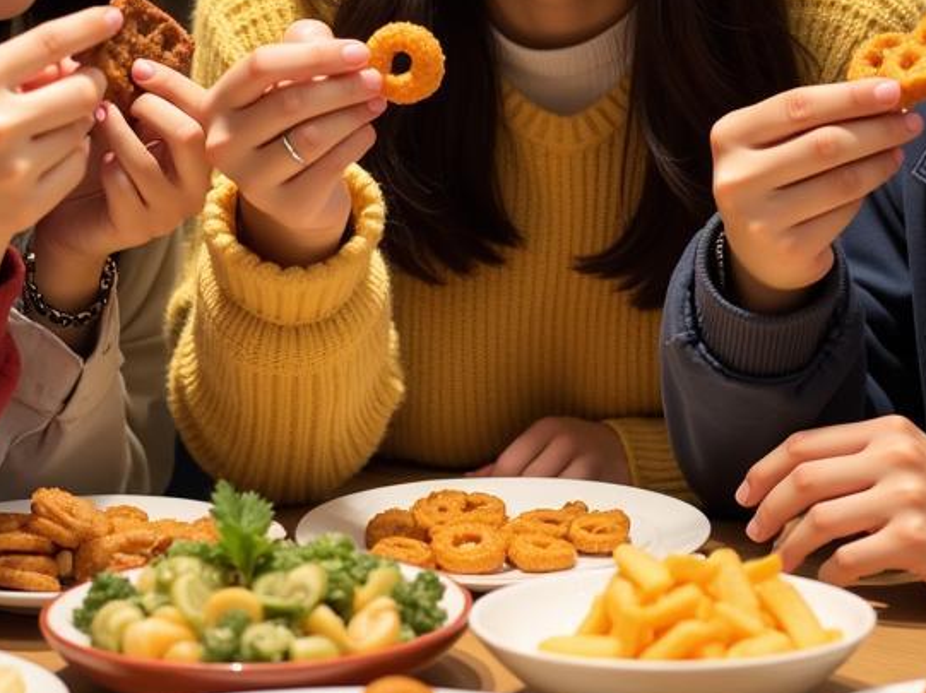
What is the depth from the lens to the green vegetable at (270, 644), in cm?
126.5
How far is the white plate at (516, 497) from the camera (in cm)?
172.3
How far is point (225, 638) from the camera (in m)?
1.27
